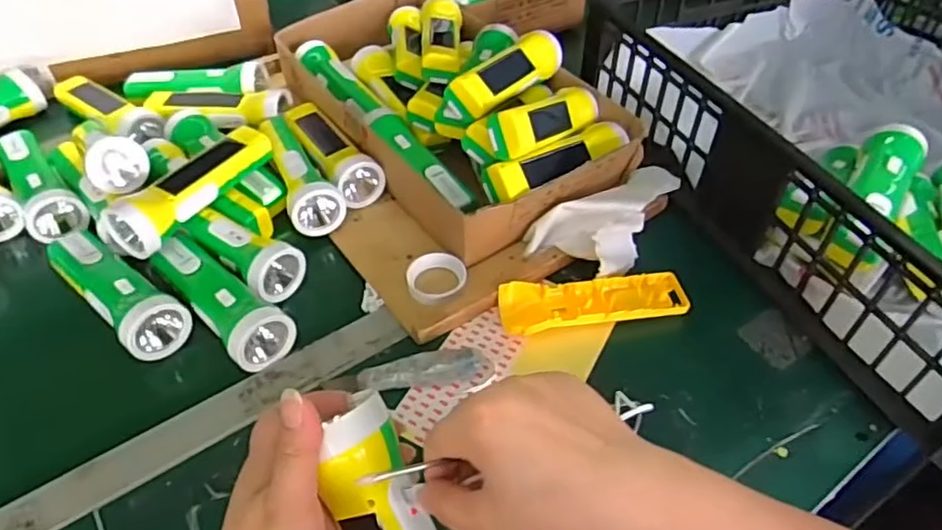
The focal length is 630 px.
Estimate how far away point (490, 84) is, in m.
0.624
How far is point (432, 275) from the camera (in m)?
0.573
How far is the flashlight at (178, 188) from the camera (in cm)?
60.2
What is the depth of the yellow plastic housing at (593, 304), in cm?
56.2
